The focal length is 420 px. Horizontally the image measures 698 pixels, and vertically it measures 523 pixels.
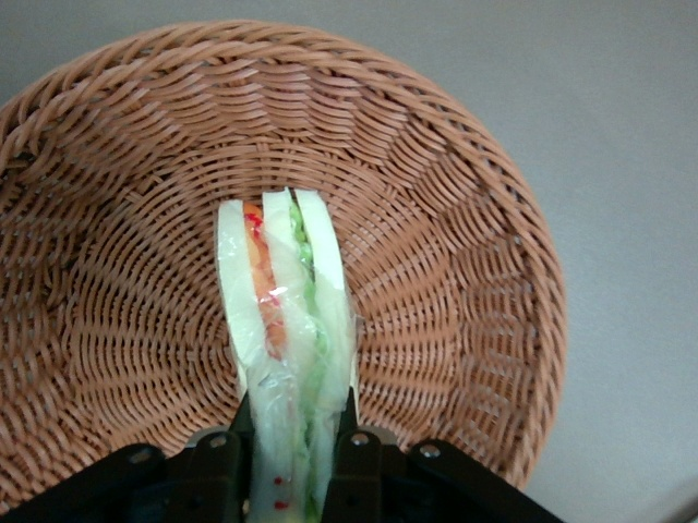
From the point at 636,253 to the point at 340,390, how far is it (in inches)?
8.27

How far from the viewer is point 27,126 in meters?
0.17

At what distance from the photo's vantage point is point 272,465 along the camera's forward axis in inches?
5.10

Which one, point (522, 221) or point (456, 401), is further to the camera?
point (456, 401)

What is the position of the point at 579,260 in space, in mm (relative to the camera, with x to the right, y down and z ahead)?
(135, -4, 249)

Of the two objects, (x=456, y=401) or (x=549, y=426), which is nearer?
(x=549, y=426)

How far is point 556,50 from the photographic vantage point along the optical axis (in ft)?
0.74

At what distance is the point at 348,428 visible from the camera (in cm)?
12.5

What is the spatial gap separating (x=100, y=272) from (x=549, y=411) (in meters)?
0.24

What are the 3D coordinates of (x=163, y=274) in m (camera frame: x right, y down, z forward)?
(-0.099, 0.004, 0.222)

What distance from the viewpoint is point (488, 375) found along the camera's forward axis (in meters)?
0.23

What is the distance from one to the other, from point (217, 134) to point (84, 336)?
0.422 ft

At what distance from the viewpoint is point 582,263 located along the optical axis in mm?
249

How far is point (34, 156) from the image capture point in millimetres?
177

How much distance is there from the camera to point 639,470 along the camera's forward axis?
27.7 cm

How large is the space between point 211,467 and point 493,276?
0.16 m

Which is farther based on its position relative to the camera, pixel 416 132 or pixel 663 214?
pixel 663 214
